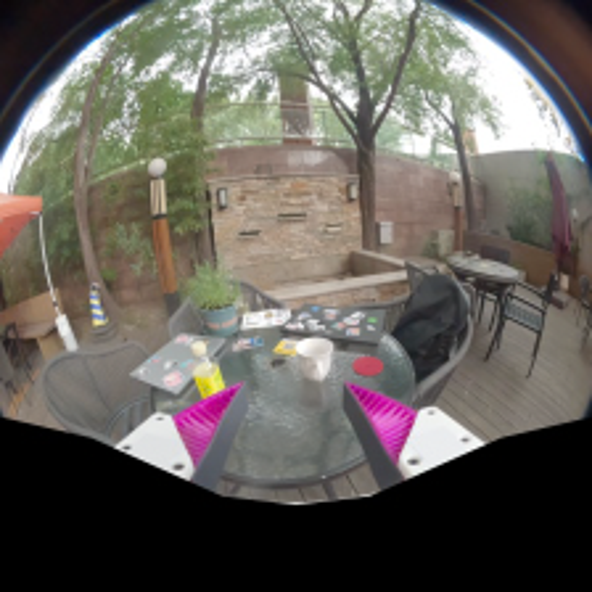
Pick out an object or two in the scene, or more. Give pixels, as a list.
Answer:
- chair (458, 355)
- round glass table (265, 445)

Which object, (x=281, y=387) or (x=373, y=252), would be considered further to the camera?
(x=373, y=252)

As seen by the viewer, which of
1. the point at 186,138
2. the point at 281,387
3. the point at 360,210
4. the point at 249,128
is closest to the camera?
the point at 281,387

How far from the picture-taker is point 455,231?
4.25 m

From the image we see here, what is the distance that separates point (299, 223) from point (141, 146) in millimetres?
2758

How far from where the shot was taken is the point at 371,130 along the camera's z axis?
323.9 centimetres

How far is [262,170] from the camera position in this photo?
318.8cm

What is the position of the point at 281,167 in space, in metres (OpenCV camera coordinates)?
(-0.253, -2.005, 3.256)

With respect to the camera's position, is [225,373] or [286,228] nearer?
[225,373]

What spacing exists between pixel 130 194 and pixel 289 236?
254.0 centimetres

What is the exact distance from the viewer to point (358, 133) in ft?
10.81

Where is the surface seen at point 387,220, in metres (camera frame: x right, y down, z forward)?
(1.748, -1.443, 4.107)

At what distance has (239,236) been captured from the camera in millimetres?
3397

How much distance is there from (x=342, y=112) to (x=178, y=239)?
355.6 cm

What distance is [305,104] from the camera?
2.92m

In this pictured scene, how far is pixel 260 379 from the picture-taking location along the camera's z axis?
62.0 cm

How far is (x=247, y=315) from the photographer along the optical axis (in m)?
1.03

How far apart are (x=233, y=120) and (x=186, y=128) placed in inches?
39.31
